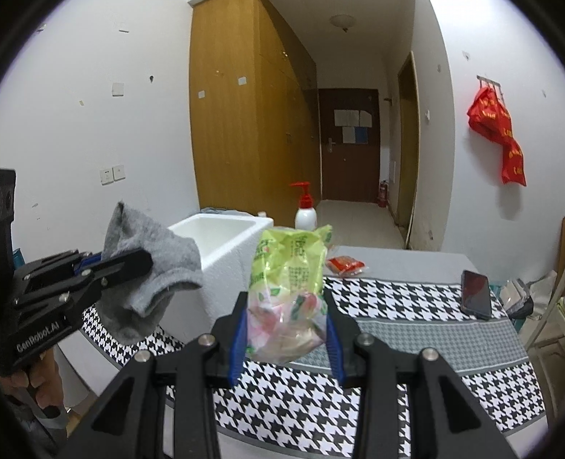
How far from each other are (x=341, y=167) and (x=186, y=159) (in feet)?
9.312

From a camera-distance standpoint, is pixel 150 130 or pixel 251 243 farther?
pixel 150 130

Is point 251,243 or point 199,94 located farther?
point 199,94

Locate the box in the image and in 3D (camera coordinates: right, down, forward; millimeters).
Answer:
(227, 248), at (-66, 22, 259)

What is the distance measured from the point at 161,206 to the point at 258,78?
1129 mm

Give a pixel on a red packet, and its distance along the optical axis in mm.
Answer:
(345,266), 466 mm

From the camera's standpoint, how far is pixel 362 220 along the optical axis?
295.3 centimetres

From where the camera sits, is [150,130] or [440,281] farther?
[150,130]

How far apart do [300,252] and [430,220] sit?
1707 millimetres

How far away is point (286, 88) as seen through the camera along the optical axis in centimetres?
188.1

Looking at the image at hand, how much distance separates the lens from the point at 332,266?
488 millimetres

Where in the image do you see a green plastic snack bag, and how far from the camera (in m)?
[287, 284], 0.101 m

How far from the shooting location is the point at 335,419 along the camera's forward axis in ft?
0.597

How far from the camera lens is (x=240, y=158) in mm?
1516

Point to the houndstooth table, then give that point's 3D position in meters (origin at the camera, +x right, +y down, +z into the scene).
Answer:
(426,333), at (0.239, 0.170, 0.279)

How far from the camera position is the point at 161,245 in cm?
14.4

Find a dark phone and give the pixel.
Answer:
(475, 293)

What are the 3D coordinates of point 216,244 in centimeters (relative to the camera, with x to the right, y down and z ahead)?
(-12.4, 2.7, 40.4)

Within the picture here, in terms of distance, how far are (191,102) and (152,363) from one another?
1.881 m

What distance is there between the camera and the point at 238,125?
1424 millimetres

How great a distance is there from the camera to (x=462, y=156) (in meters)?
0.931

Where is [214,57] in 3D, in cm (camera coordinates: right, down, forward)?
(-52.0, -132.4, 125.8)
